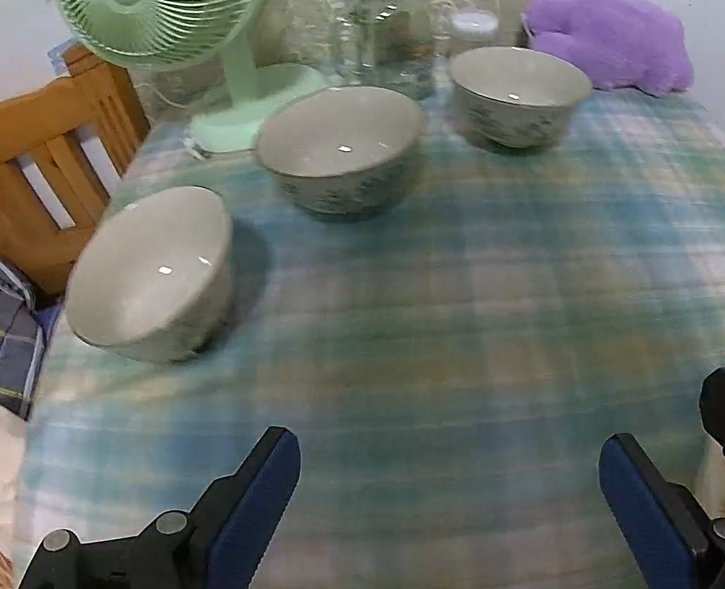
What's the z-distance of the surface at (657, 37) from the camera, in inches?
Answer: 14.8
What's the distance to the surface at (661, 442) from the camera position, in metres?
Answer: 0.203
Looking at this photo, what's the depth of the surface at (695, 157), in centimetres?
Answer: 34.8
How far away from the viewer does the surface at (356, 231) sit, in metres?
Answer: 0.335
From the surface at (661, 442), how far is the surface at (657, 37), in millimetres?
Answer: 467
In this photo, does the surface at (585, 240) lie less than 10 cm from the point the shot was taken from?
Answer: nope
